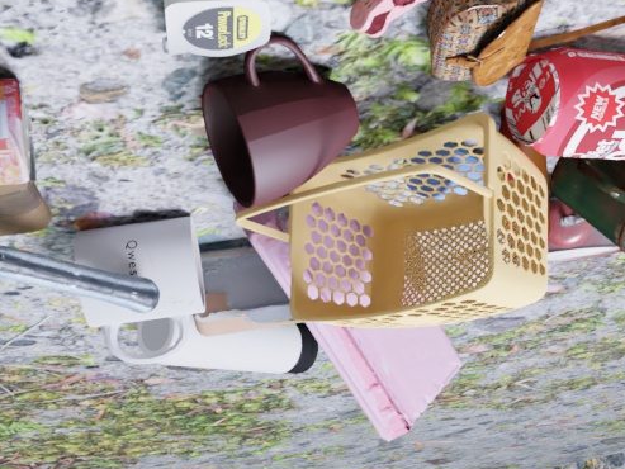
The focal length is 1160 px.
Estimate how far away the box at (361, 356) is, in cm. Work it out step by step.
Edge pixels: (249, 231), (391, 440)
Physical span parallel to the image plane ≈ 21.3 cm
Span in the image = √((391 - 249)² + (440 - 231)²) = 253 px
Depth = focal length × physical span / span in the image = 1160 × 21.3 / 253 = 97.7 cm
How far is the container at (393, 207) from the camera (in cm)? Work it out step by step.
Edge pixels: (286, 287), (549, 199)
Physical span parallel to the image plane ≈ 19.7 cm
Span in the image = √((549 - 286)² + (287 - 199)²) = 277 px
Depth = focal length × physical span / span in the image = 1160 × 19.7 / 277 = 82.5 cm
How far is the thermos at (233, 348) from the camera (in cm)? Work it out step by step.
Edge pixels: (124, 344), (317, 356)
Physical span parallel to the image plane ≈ 21.3 cm
Span in the image = √((317 - 124)² + (356 - 344)²) = 193 px
Depth = focal length × physical span / span in the image = 1160 × 21.3 / 193 = 128.0 cm
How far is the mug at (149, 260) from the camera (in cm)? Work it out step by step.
Edge pixels: (139, 222), (139, 364)
Physical span parallel to the image plane ≈ 12.1 cm
Span in the image = 364 - 222 = 142 px
Depth = focal length × physical span / span in the image = 1160 × 12.1 / 142 = 98.8 cm
